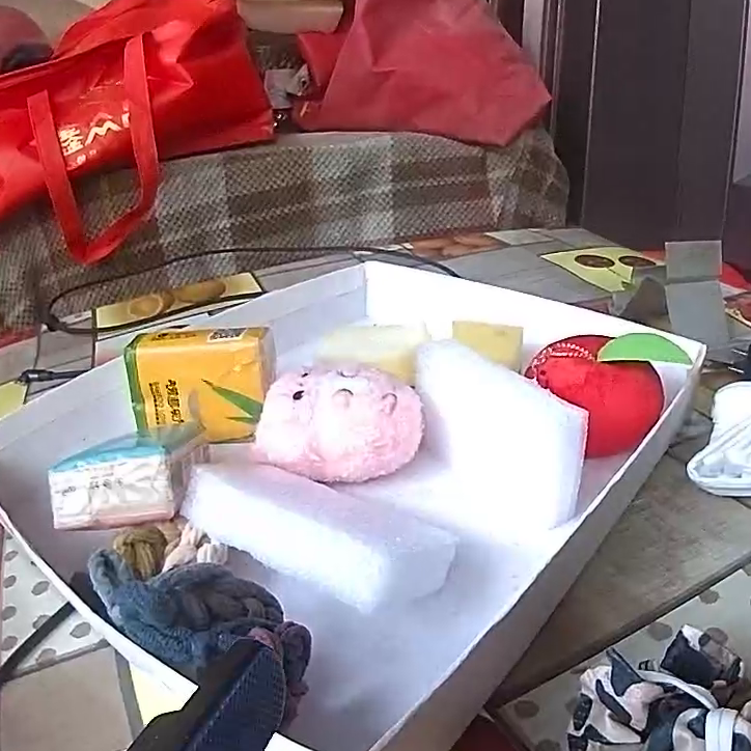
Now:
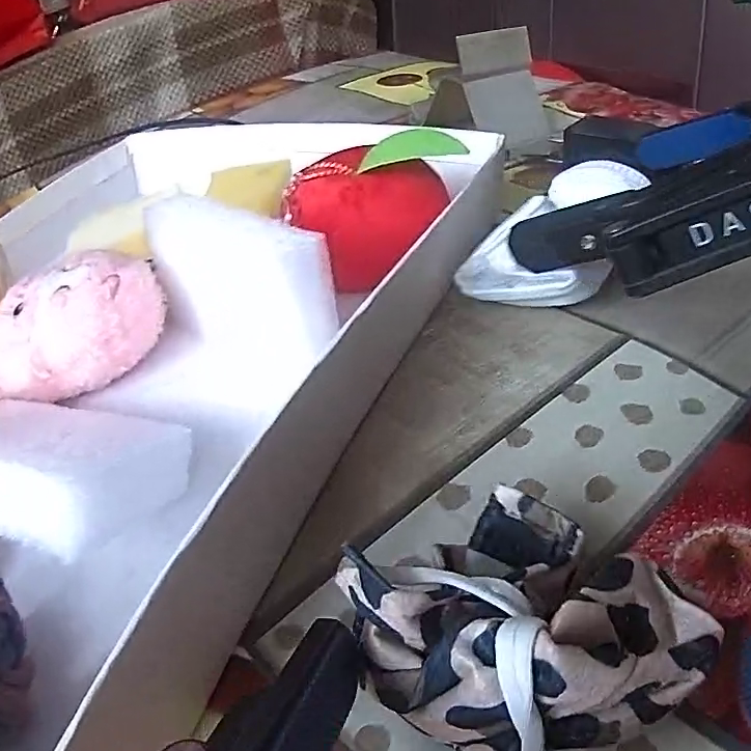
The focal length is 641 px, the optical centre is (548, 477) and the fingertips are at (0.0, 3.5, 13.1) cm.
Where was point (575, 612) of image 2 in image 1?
out of view
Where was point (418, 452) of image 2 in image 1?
[631, 595]
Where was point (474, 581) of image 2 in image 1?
[686, 684]
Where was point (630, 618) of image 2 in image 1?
out of view
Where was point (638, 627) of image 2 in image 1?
out of view
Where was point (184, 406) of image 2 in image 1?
[440, 517]
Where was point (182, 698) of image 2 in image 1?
[442, 740]
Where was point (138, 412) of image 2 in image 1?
[409, 512]
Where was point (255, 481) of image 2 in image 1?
[538, 593]
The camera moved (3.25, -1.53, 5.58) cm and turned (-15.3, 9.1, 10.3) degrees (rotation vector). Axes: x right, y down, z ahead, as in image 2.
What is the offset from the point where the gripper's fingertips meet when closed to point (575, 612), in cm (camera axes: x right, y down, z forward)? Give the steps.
In image 1: out of view, so can't triangulate
Depth ≈ 10.7 cm
Right of the camera = (x − centre x) × depth ÷ focal length = (575 − 548) × 10.7 ÷ 641 = 0.5 cm
Down from the camera = (y − centre y) × depth ÷ focal length = (612 − 477) × 10.7 ÷ 641 = 2.3 cm
Offset = (right, down, depth) − fingertips = (0.5, 2.3, 10.7) − (0.0, 3.5, 13.1) = (0.5, -1.2, -2.4) cm
Is that point where the fingertips would close? maybe
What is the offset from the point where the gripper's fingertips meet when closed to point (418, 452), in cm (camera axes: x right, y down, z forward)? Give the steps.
In image 1: (631, 595)
Lens distortion: small
Without the rotation = (631, 595) rotated by (15.3, -9.1, -10.3) degrees = (532, 415)
Shift in x = 532 − 418 = 114 px
Pixels from centre = 532 − 548 = -16 px
Depth = (focal length × move right − pixels from centre × move ahead) ÷ shift = (641 × 3.25 − (-16) × 5.58) ÷ 114 = (2083.25 − (-89.28)) ÷ 114 = 2172.53 ÷ 114 = 19.1 cm
Right of the camera = (x − centre x) × depth ÷ focal length = (418 − 548) × 19.1 ÷ 641 = -3.9 cm
Down from the camera = (y − centre y) × depth ÷ focal length = (452 − 477) × 19.1 ÷ 641 = -0.7 cm
Offset = (right, down, depth) − fingertips = (-3.9, -0.7, 19.1) − (0.0, 3.5, 13.1) = (-3.9, -4.2, 6.0) cm
Is that point where the fingertips would close? no
